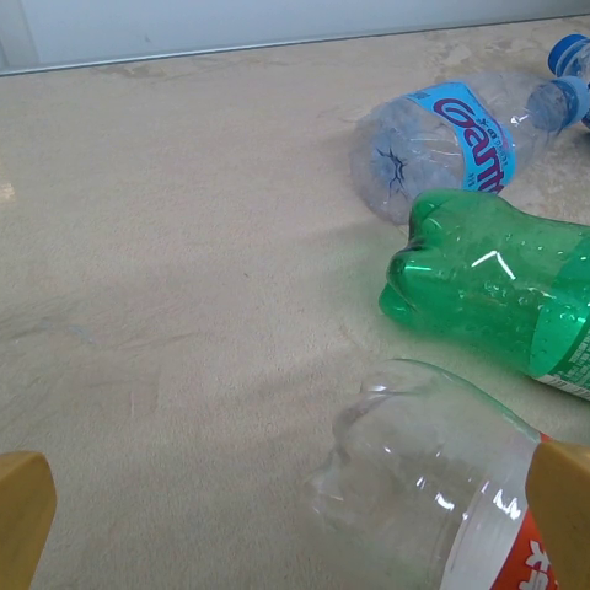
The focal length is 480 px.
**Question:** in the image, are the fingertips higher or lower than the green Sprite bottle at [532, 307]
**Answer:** In the image, the fingertips appear lower than the green Sprite bottle at [532, 307].

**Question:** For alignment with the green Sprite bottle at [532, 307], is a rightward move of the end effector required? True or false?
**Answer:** True.

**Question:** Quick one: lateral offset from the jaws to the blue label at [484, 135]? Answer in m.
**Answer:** Just about 0.099 metres to the right.

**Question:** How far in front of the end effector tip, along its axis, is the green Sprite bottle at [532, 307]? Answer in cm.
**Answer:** The green Sprite bottle at [532, 307]: 7.6 centimetres.

